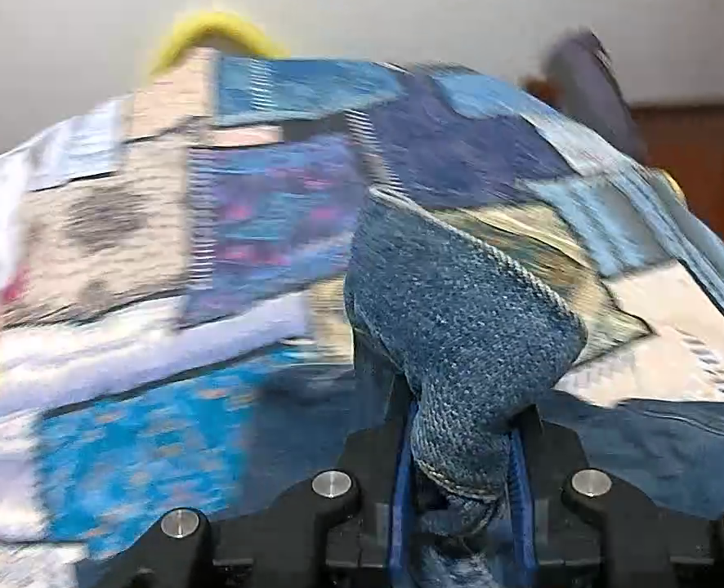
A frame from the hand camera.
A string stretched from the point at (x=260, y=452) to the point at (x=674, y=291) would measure 363 mm.
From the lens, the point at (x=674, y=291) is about 381 mm away.
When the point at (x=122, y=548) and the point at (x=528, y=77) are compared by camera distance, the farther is the point at (x=528, y=77).
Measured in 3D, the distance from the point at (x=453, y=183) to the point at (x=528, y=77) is 1306 mm.
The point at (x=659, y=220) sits 437 mm from the camera.
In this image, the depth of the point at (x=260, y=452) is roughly 314 mm.
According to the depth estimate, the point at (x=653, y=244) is 419 mm from the camera.
